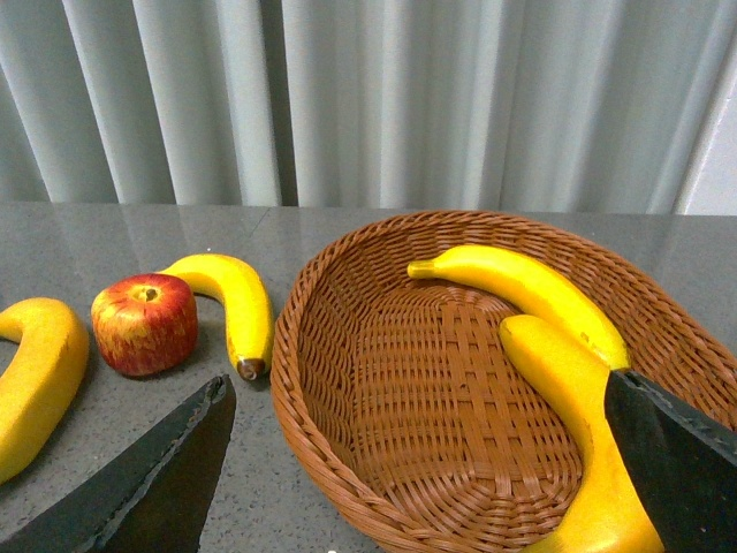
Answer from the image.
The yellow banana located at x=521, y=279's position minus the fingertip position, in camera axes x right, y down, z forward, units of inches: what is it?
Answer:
(4.5, -1.0, 10.7)
